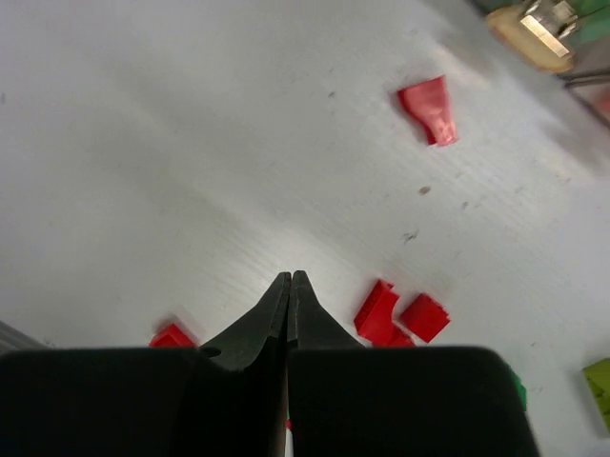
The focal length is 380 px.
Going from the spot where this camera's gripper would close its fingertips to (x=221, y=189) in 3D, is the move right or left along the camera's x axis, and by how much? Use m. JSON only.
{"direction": "left", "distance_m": 0.040}

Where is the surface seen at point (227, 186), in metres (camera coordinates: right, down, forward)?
(-0.042, -0.024, 0.200)

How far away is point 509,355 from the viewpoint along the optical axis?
0.768ft

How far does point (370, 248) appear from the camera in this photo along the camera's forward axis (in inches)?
8.33

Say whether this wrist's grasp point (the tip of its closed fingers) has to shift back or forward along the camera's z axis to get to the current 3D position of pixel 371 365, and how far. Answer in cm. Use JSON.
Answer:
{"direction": "back", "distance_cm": 11.6}

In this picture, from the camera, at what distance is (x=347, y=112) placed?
191 millimetres

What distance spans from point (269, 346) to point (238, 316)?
0.492 ft

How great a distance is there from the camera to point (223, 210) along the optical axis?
0.203 meters

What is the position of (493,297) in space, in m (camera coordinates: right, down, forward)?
(0.111, 0.039, 0.223)

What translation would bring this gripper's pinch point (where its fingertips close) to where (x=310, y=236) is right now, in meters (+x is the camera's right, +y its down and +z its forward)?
(0.007, -0.016, 0.060)

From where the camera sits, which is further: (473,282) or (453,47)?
(473,282)

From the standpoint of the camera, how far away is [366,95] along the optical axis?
0.621ft

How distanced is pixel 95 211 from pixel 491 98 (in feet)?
0.709

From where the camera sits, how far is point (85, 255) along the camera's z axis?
208mm

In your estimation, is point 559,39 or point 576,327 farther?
point 576,327

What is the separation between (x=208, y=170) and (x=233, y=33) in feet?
0.222

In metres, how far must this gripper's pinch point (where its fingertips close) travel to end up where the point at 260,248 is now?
0.065

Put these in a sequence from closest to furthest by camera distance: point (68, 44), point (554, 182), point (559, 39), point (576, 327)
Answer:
point (559, 39) < point (68, 44) < point (554, 182) < point (576, 327)

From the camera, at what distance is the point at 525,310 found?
0.225m

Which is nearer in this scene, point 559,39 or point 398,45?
point 559,39

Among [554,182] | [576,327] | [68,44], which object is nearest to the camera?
[68,44]

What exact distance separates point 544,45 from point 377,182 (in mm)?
91

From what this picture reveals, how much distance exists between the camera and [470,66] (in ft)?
0.612

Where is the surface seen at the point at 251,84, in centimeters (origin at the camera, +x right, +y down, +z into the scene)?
(-2.8, -7.3, 18.6)

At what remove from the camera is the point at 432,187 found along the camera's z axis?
0.666 ft

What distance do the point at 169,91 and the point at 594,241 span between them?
247 mm

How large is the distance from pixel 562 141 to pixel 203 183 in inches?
7.56
